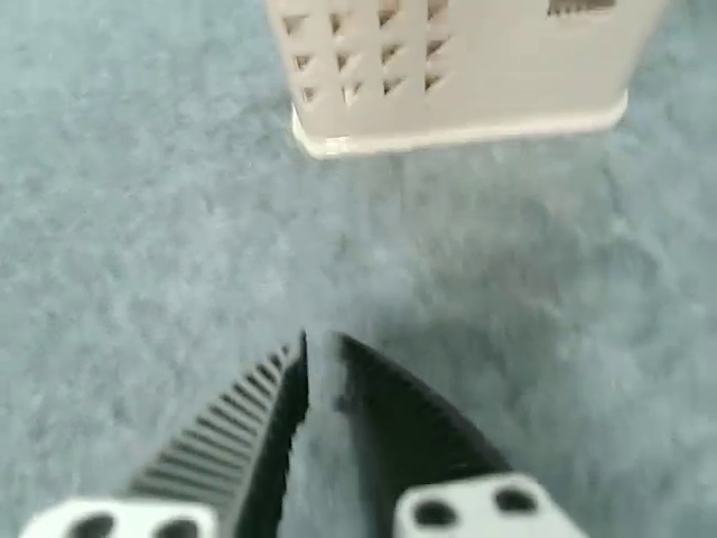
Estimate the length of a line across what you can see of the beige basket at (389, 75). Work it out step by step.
Physical size ≈ 12.6 cm
Edges: (288, 78), (629, 78)
Size in the image = 629 − 288 = 341 px
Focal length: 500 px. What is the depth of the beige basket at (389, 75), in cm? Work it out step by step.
Depth = focal length × physical size / size in the image = 500 × 12.6 / 341 = 18.5 cm
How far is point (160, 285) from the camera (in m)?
0.198
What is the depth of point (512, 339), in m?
0.174
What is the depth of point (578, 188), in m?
0.195
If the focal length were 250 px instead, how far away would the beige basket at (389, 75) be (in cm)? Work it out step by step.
Depth = focal length × physical size / size in the image = 250 × 12.6 / 341 = 9.2 cm
